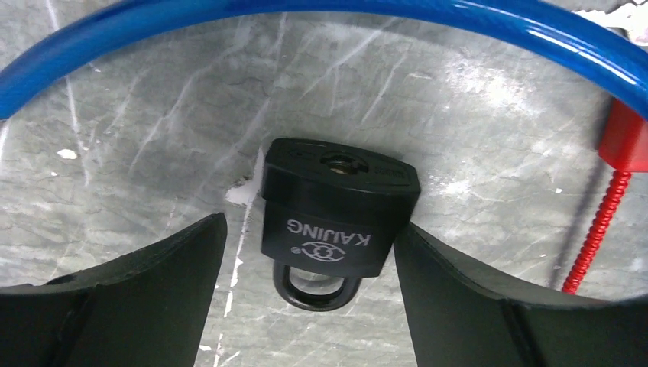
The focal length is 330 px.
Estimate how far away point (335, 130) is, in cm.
13.1
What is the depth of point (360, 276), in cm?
13.4
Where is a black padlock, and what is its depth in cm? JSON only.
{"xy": [341, 191], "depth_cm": 11.3}
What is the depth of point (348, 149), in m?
0.131
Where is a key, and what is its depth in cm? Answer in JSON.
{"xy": [628, 18], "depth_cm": 10.4}
